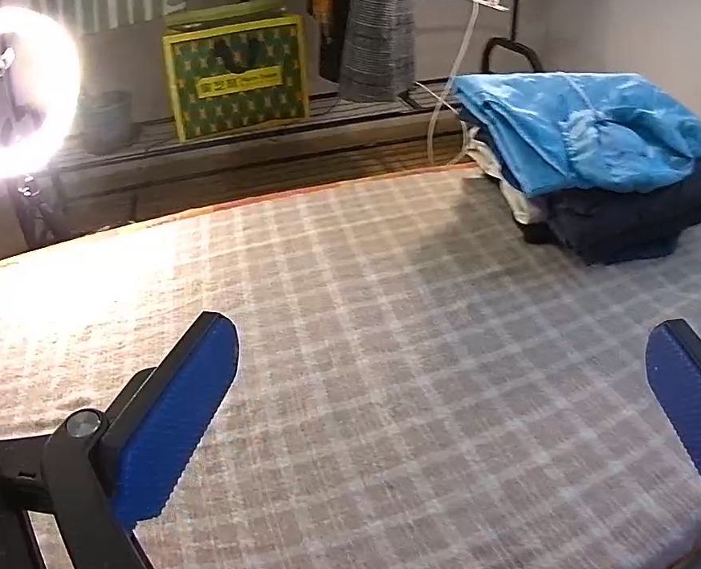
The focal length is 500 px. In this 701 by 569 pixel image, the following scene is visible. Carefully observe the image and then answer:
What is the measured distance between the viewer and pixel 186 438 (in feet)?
0.296

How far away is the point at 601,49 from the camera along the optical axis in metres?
1.336

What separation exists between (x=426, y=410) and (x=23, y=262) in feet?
1.921

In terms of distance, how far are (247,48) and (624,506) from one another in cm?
105.5

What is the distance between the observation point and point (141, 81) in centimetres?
110.2

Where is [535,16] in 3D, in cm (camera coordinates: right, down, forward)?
(65.5, -95.9, 150.8)

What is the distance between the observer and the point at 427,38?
143.8cm

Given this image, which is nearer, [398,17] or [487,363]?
[487,363]

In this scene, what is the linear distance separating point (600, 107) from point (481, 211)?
217 mm

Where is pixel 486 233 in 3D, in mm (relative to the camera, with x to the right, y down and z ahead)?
(169, -63, 602)

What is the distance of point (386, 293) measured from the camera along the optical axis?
53.1cm

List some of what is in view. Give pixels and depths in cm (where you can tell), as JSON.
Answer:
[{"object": "ring light", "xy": [6, 95]}, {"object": "checked blanket", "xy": [404, 315], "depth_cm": 50.4}]

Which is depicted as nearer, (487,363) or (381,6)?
(487,363)

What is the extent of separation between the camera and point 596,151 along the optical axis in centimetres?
48.1

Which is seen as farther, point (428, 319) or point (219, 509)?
point (428, 319)

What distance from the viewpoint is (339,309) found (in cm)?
51.5

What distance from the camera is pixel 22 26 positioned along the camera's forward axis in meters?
0.548

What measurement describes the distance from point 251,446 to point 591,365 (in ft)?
1.025
